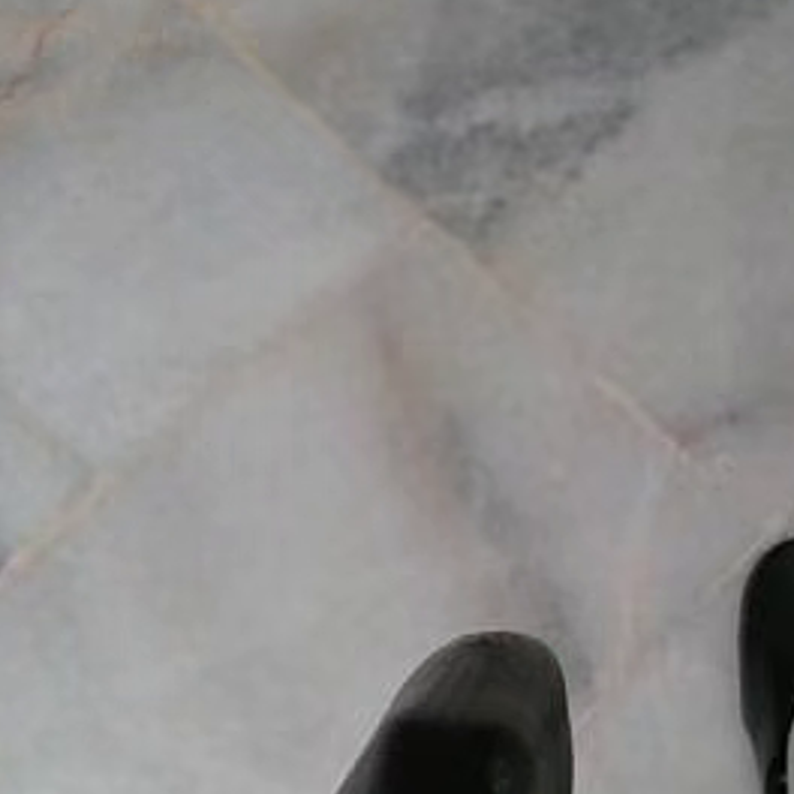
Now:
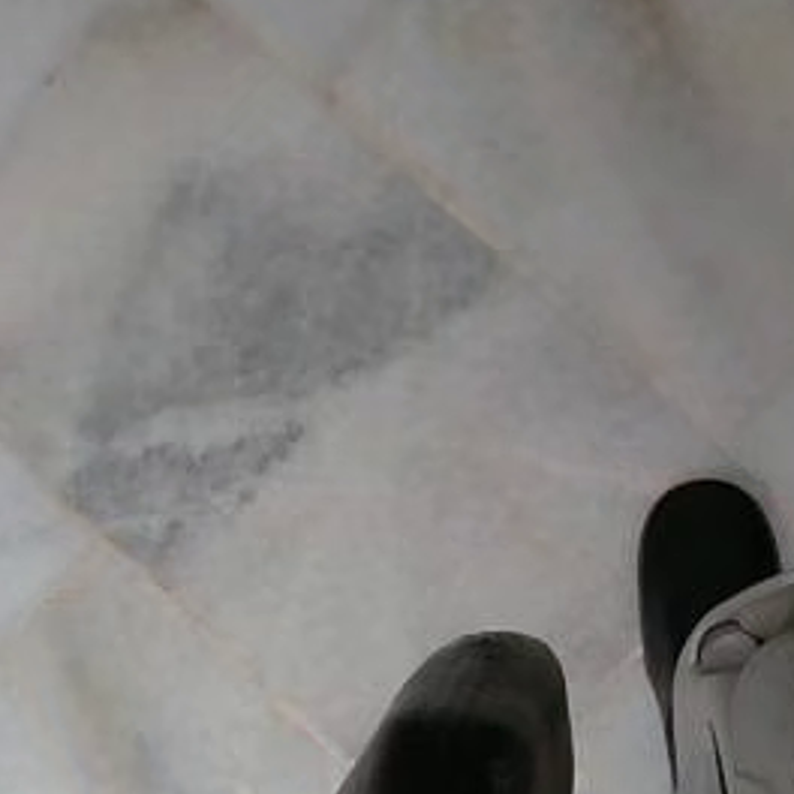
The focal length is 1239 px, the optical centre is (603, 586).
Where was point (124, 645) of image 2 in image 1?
[439, 321]
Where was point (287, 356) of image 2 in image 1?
[620, 35]
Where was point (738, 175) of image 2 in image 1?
out of view
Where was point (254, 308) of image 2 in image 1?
out of view
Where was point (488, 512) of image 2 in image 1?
out of view
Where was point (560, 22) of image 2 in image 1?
out of view
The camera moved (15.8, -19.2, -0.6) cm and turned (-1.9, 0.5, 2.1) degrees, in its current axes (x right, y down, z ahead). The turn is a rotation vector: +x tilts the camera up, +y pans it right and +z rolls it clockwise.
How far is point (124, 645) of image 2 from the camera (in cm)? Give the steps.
In image 1: (439, 321)
Lens distortion: small
With the camera's turn undone = (439, 321) rotated by (1.9, -0.5, -2.1) degrees = (416, 284)
Shift in y = 284 - 645 = -361 px
Pixels from centre = 284 - 586 = -302 px
Depth = (focal length * move down - pixels from centre * move ahead) / shift = (1239 * (-19.2) - (-302) * (-0.6)) / (-361) = (-23788.8 - 181.2) / (-361) = -23970 / (-361) = 66.4 cm
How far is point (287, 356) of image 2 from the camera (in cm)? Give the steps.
In image 1: (620, 35)
Lens distortion: small
With the camera's turn undone = (620, 35) rotated by (1.9, -0.5, -2.1) degrees = (588, -15)
Shift in y = -15 - 356 = -371 px
Pixels from centre = -15 - 586 = -601 px
Depth = (focal length * move down - pixels from centre * move ahead) / shift = (1239 * (-19.2) - (-601) * (-0.6)) / (-371) = (-23788.8 - 360.6) / (-371) = -24149.4 / (-371) = 65.1 cm
